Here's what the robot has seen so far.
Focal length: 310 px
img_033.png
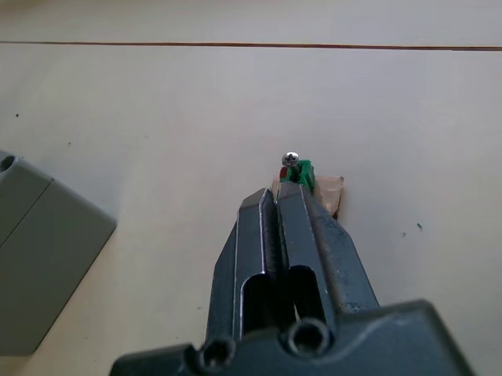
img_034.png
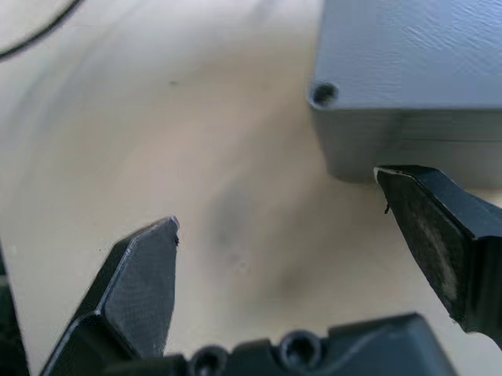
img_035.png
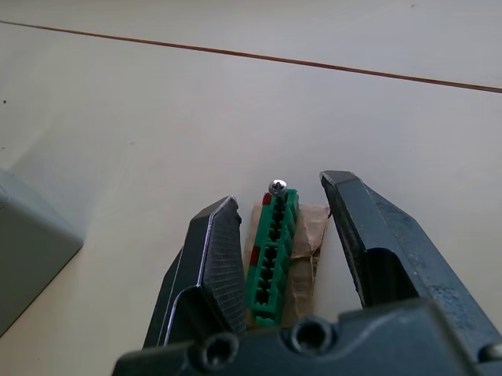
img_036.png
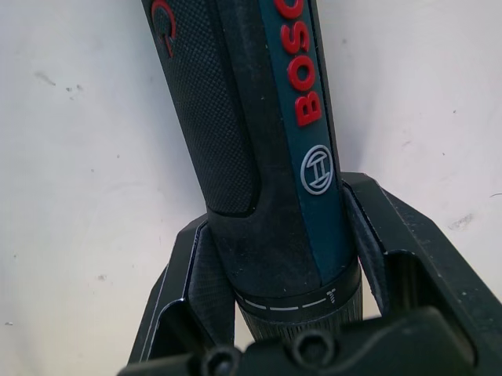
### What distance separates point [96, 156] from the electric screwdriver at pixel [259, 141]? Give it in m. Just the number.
0.059

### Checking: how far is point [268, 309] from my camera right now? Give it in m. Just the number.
0.079

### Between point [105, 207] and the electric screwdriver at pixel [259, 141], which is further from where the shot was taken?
point [105, 207]

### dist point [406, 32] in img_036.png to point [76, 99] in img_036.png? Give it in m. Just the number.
0.097

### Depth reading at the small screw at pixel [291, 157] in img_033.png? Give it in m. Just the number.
0.103

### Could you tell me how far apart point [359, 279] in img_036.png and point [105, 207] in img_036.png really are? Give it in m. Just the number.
0.084

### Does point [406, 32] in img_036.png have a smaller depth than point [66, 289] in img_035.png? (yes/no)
yes

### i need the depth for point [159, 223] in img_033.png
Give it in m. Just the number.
0.142

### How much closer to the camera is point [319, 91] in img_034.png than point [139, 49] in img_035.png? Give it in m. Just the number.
0.136

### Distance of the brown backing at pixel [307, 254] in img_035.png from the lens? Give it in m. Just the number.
0.111

